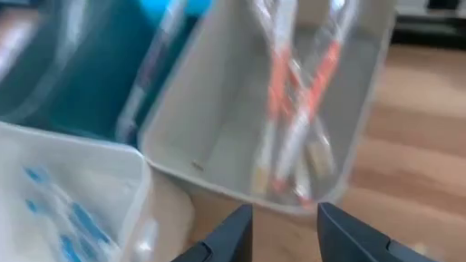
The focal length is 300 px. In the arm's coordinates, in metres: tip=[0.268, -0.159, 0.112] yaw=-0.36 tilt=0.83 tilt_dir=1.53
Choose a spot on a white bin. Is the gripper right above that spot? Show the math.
White bin: at (202, 130)
Going straight down, the gripper lands at: (330, 252)
Offset right in the picture ≈ -0.096 m
Offset up in the picture ≈ 0.102 m
Picture right, in the arm's axes = (cos(yaw), sin(yaw)) = (cos(-0.36), sin(-0.36)) = (0.936, -0.352)
Picture up, in the arm's axes = (-sin(yaw), cos(yaw)) = (0.352, 0.936)
Move = offset right × picture right + offset up × picture up = -0.096 × (0.936, -0.352) + 0.102 × (0.352, 0.936) = (-0.054, 0.129) m
New position = tip + move = (0.268, -0.159) + (-0.054, 0.129) = (0.214, -0.030) m
Length of the move = √((-0.054)² + 0.129²) = 0.140 m
Lined up (within 0.02 m)? 0.140 ≥ 0.02, so no
